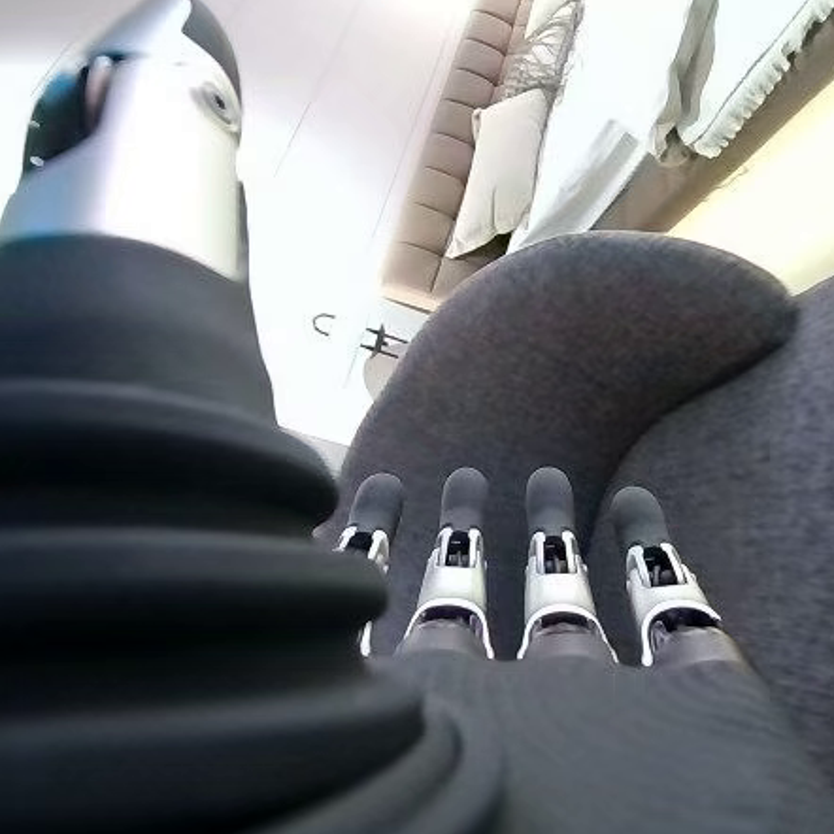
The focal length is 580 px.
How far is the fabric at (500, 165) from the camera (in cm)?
225.3
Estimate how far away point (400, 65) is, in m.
2.498
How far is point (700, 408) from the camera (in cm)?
70.6
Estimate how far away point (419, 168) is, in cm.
239.6
